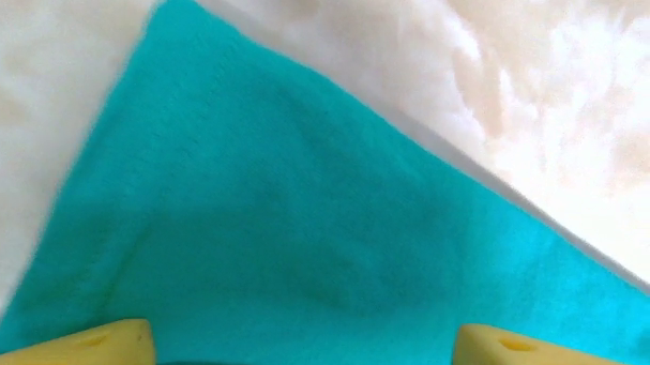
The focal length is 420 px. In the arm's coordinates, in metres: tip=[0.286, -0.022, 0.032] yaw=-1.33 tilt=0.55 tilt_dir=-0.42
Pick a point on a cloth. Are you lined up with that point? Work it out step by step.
Cloth: at (305, 260)
Where the gripper would land: (278, 316)
Error right in the image ≈ 0.008 m
Error up in the image ≈ 0.015 m
Image right, in the arm's axes = (cos(yaw), sin(yaw)) = (cos(-1.33), sin(-1.33)) = (0.238, -0.971)
Image up, in the arm's axes = (-sin(yaw), cos(yaw)) = (0.971, 0.238)
Move = error right × image right + error up × image up = 0.008 × (0.238, -0.971) + 0.015 × (0.971, 0.238) = (0.016, -0.004) m
Target = tip + move = (0.286, -0.022) + (0.016, -0.004) = (0.302, -0.026) m
Length of the move = √(0.016² + (-0.004)²) = 0.016 m
Lined up (within 0.02 m)? 0.016 < 0.02, so yes
